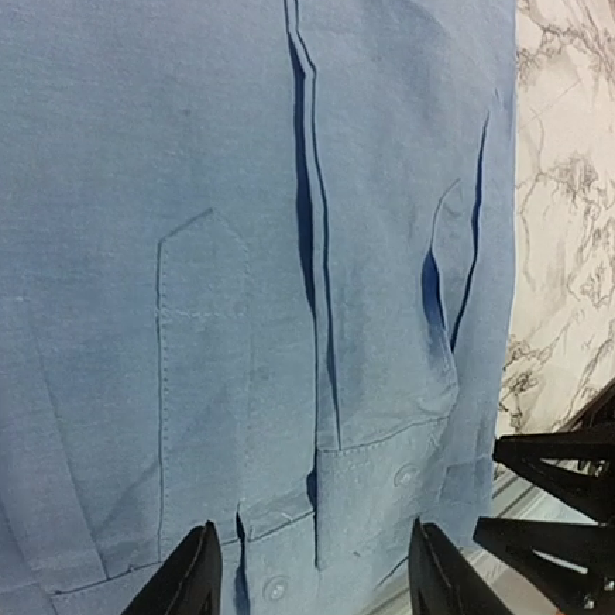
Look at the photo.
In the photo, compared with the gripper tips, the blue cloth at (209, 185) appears higher.
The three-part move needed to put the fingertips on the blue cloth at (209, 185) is 3 cm left, 6 cm up and 7 cm forward.
